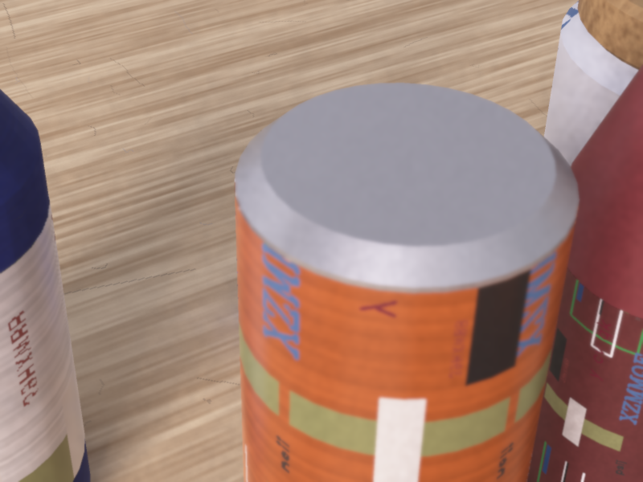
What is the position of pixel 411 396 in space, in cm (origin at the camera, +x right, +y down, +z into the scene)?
(1.3, 2.3, 17.4)

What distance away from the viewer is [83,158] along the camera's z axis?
1.372 ft

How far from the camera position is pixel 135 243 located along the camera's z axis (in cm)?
38.0

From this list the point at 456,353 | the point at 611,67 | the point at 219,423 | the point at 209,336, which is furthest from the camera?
the point at 209,336

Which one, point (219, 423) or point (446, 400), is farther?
point (219, 423)

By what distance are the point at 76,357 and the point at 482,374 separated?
188 mm

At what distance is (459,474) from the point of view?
187 millimetres

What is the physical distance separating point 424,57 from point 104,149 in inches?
5.53

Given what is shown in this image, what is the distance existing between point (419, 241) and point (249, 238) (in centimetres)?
2.7

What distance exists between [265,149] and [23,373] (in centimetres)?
9.6

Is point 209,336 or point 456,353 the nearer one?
point 456,353

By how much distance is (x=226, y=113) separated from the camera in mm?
444

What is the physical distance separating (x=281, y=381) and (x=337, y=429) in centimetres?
1.1

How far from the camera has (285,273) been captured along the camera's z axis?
6.65 inches

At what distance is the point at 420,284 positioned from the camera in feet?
0.529

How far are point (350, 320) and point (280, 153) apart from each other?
1.17 inches

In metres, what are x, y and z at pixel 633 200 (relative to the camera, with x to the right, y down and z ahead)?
(0.057, -0.007, 0.215)

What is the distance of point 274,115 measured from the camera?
1.457ft

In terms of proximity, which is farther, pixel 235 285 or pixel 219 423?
pixel 235 285

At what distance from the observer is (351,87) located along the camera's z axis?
19.6 centimetres

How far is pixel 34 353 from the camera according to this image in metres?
0.248

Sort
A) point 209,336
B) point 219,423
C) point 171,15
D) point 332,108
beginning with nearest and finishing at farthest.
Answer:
1. point 332,108
2. point 219,423
3. point 209,336
4. point 171,15

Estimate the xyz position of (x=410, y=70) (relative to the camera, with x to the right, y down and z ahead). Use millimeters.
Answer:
(36, -69, 473)
